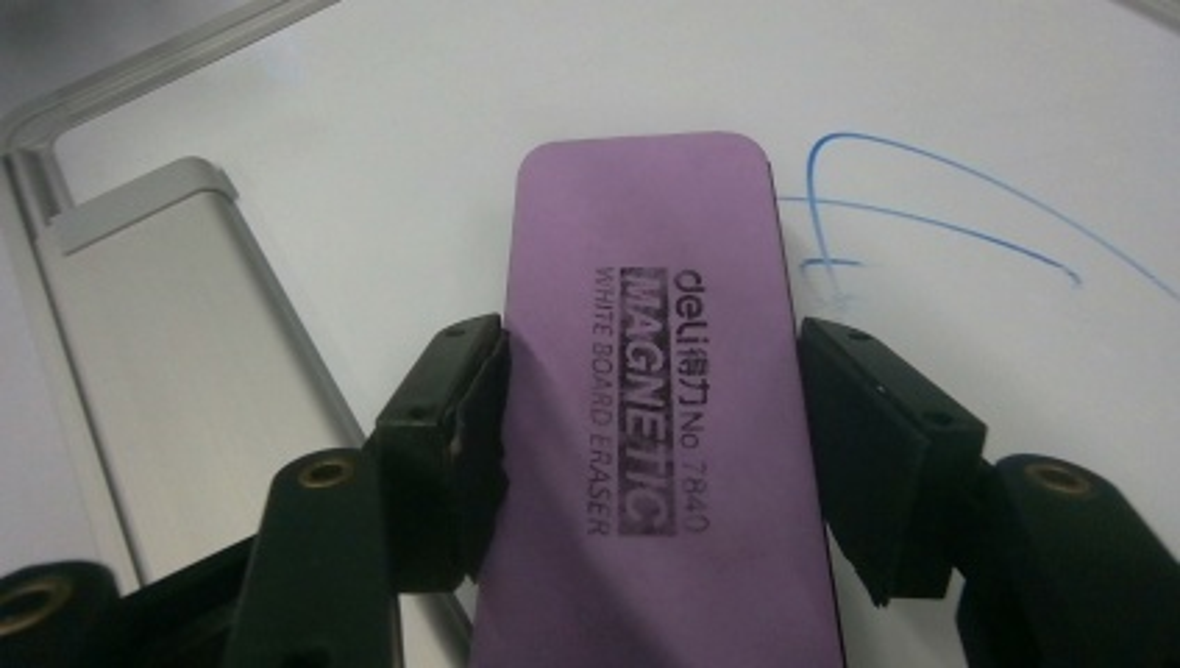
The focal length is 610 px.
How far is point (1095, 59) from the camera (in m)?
0.16
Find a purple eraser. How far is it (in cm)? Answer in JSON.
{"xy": [658, 563], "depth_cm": 7.6}
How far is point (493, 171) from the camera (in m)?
0.16
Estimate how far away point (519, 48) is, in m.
0.18
